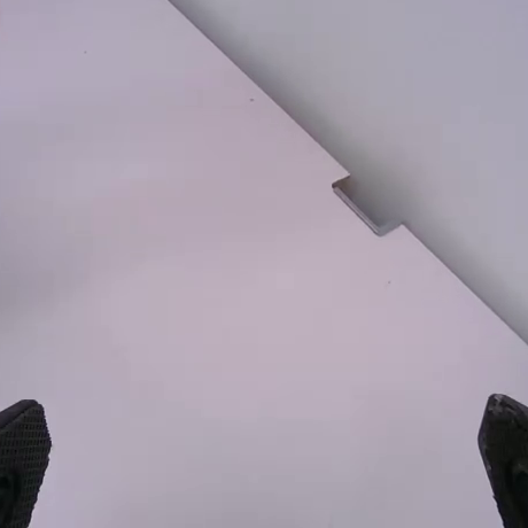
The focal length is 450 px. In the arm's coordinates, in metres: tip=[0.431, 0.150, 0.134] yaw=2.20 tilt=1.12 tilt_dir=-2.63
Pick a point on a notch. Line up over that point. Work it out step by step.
Notch: pixel (364, 210)
Spot straight below the gripper: (190, 526)
Gap right in the image ≈ 0.138 m
Gap up in the image ≈ 0.257 m
Image right, in the arm's axes = (cos(yaw), sin(yaw)) = (cos(2.20), sin(2.20)) = (-0.589, 0.808)
Image up, in the arm's axes = (-sin(yaw), cos(yaw)) = (-0.808, -0.589)
Move = gap right × image right + gap up × image up = 0.138 × (-0.589, 0.808) + 0.257 × (-0.808, -0.589) = (-0.289, -0.040) m
New position = tip + move = (0.431, 0.150) + (-0.289, -0.040) = (0.142, 0.110) m
Distance to move = √((-0.289)² + (-0.040)²) = 0.292 m
Lined up already (within 0.02 m)? 0.292 ≥ 0.02, so no
